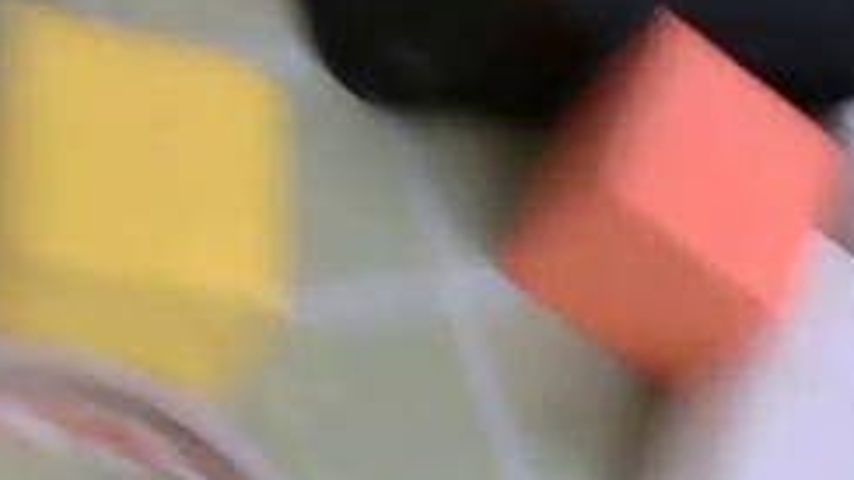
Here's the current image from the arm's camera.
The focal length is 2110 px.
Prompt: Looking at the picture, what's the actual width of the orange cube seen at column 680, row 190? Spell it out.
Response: five centimetres

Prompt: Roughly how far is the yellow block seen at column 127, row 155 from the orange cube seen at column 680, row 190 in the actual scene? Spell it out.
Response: nine centimetres

